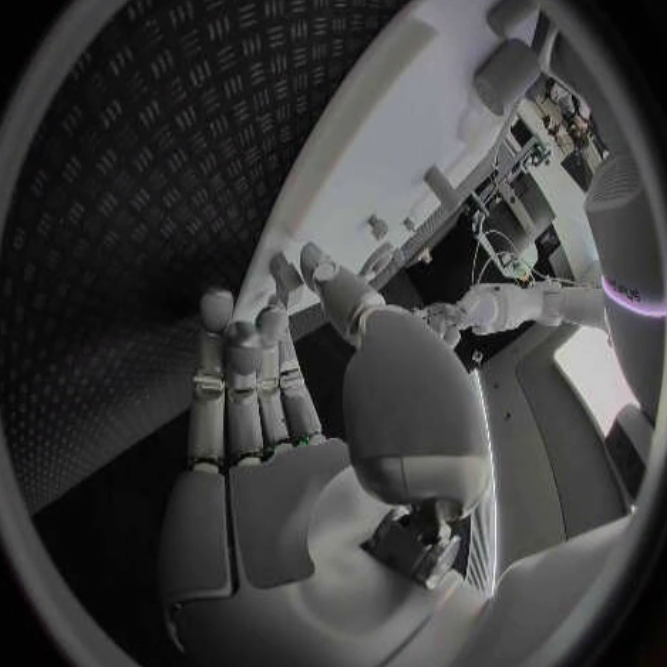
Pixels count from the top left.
1. Which of these is closer to the viewer: pixel (165, 316) or pixel (211, 194)?
Pixel (211, 194) is the nearer one.
2. Is pixel (162, 379) or pixel (383, 124) the nearer one?
Looks like pixel (383, 124).
3. Estimate depth: pixel (278, 219). (in meters)
Estimated at 0.092m.
4. Which one's nearer, pixel (467, 154) or pixel (361, 179)?
Pixel (361, 179) is the nearer one.
5. If you stretched a string from pixel (361, 179) straight to pixel (467, 154), how long would it be (meters)?
Just about 0.235m.
6. How far is pixel (278, 219) to pixel (211, 194) (meters)?
Straight line: 0.038m.
